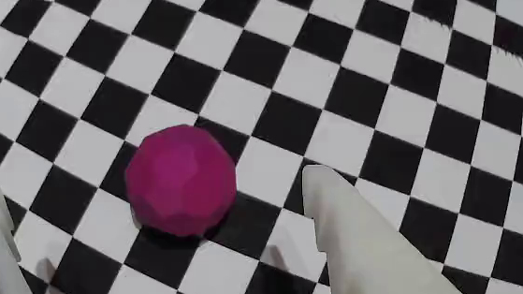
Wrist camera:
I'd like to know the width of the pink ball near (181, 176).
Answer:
~3.1 cm
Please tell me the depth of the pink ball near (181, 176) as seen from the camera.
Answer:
~13.8 cm
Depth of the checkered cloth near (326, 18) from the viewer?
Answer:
~20.4 cm
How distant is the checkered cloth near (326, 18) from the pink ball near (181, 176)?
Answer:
~9.7 cm
